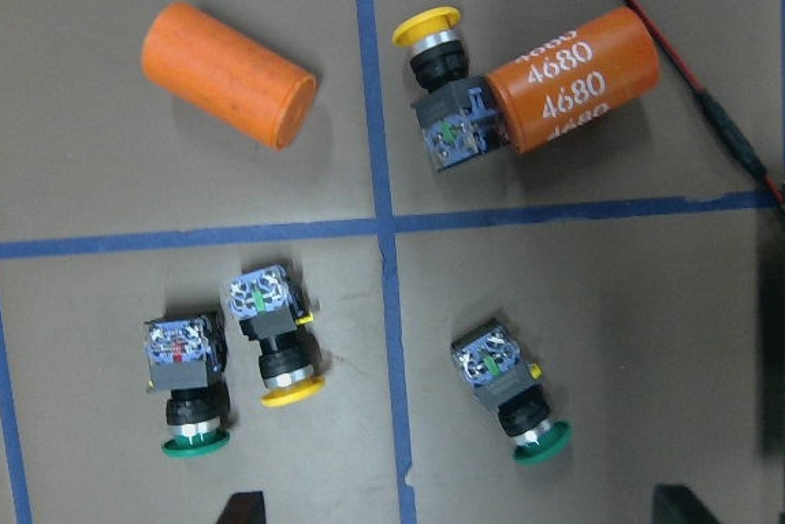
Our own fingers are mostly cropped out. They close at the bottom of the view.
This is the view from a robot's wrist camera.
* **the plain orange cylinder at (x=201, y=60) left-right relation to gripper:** Left.
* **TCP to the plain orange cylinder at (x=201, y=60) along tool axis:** 18.0cm.
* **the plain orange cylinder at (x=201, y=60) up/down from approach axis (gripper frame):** Up: 14.8cm.
